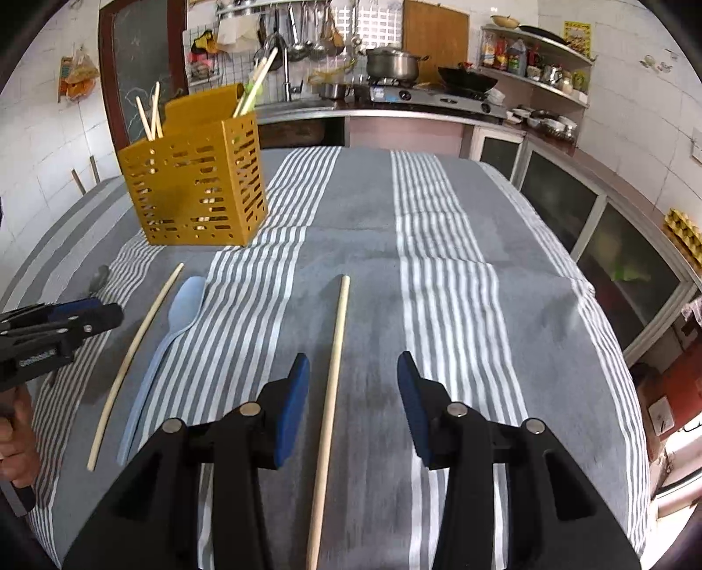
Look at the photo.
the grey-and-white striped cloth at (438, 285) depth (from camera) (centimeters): 21.3
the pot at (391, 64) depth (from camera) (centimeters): 85.8
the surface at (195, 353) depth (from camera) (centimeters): 17.3
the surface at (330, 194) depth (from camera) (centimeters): 33.0
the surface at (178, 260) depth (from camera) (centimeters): 24.4
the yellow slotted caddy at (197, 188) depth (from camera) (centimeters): 21.7
